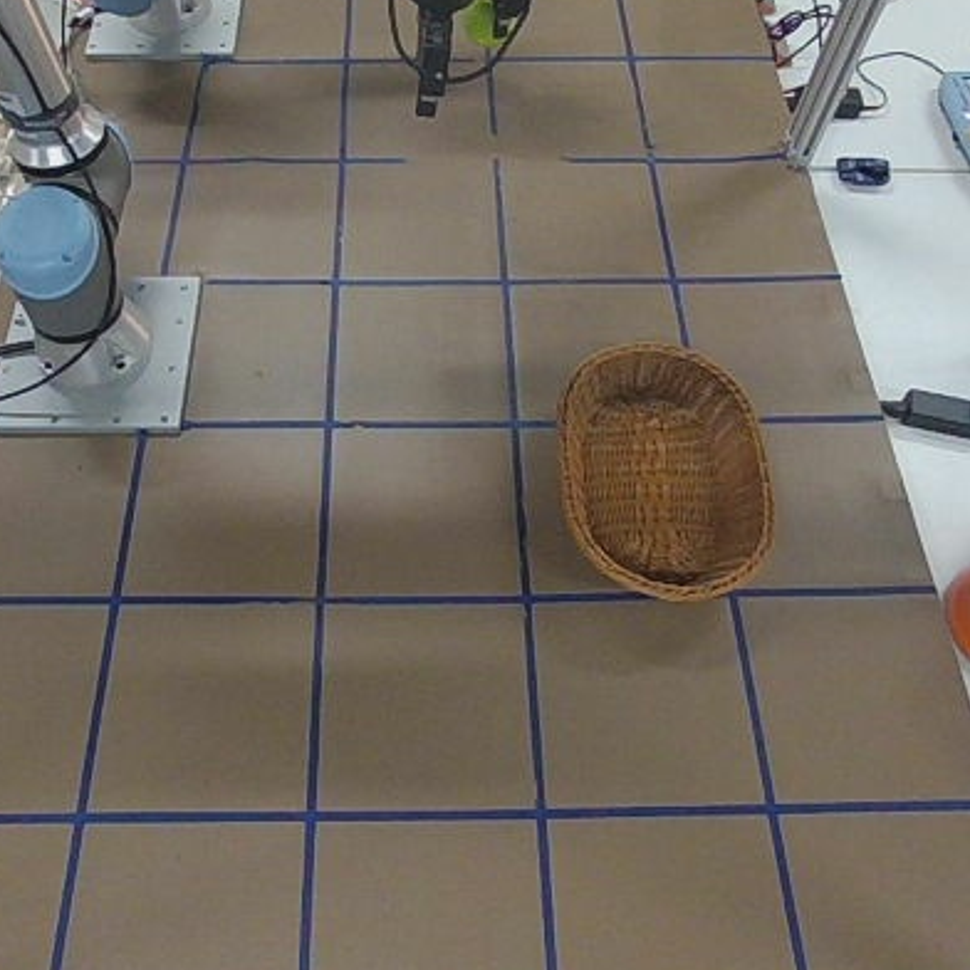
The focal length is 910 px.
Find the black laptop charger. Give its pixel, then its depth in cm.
(963, 416), 124.8 cm
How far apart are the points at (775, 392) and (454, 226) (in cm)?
51.4
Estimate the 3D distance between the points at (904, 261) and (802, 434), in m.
0.453
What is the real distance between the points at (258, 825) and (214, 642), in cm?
20.8
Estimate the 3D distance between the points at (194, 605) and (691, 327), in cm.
75.4
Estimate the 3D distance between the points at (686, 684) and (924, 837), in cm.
27.0
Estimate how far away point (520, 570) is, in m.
1.084
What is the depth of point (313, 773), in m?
0.969
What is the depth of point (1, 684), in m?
1.017
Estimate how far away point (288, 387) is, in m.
1.212
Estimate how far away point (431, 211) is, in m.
1.373
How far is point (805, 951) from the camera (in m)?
0.881
